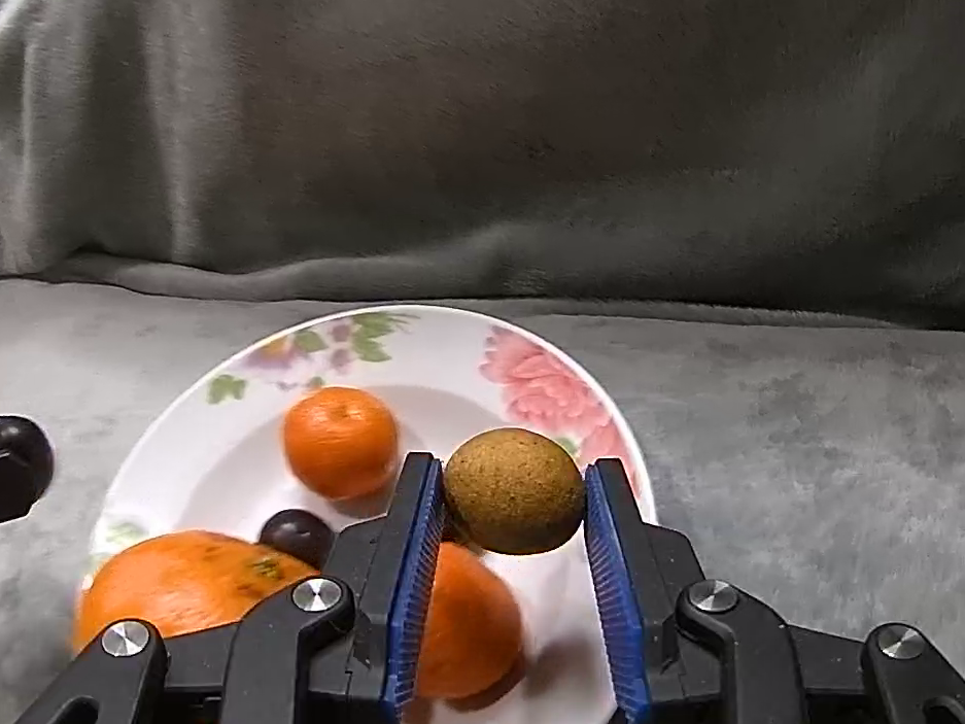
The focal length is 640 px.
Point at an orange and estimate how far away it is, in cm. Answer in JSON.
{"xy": [338, 434], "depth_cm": 18.3}
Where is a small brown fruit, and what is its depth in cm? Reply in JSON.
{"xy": [515, 498], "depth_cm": 11.0}
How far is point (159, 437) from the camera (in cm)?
20.0
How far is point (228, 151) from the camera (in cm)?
24.6
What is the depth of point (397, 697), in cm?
6.6
